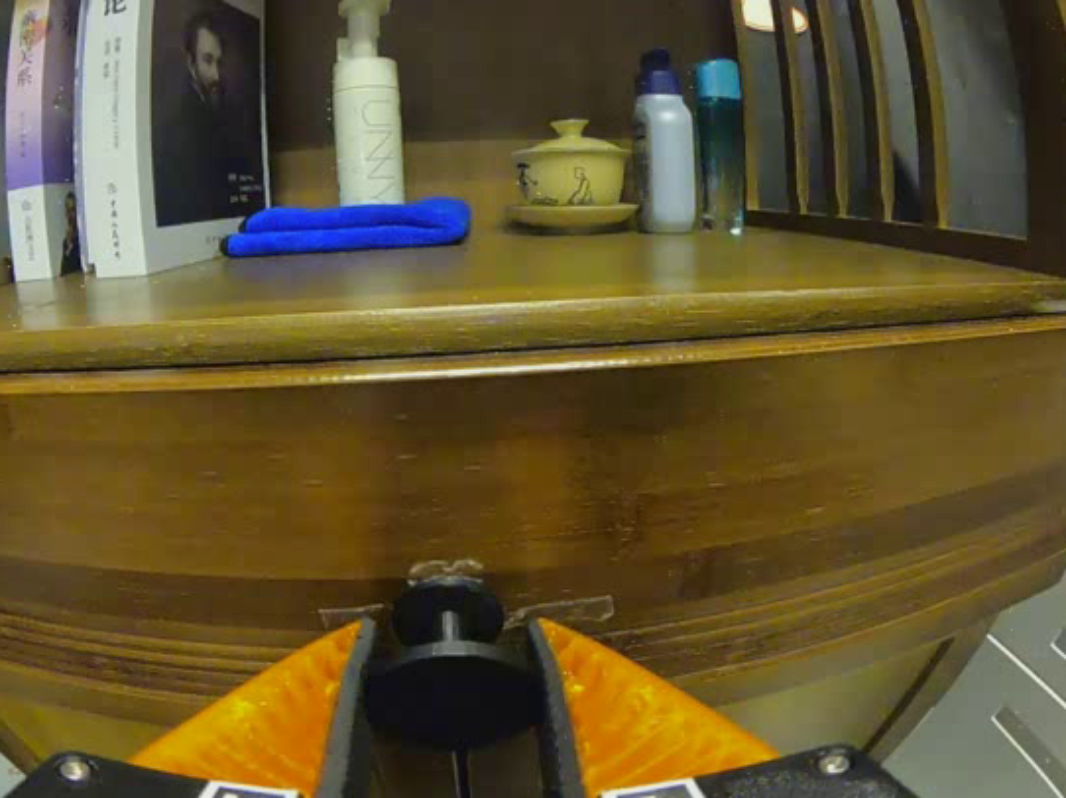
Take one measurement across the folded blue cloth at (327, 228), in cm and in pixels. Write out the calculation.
Actual size ≈ 13.9 cm
Opposite edges: (234, 234), (469, 220)
Apparent size = √((469 - 234)² + (234 - 220)²) = 235 px
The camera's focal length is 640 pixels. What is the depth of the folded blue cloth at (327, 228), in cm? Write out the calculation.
Distance from the camera = focal length · actual size / apparent size = 640 · 13.9 / 235 = 37.9 cm
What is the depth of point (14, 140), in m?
0.305
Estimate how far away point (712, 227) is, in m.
0.418
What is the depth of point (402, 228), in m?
0.356
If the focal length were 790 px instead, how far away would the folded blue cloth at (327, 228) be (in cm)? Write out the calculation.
Distance from the camera = focal length · actual size / apparent size = 790 · 13.9 / 235 = 46.7 cm
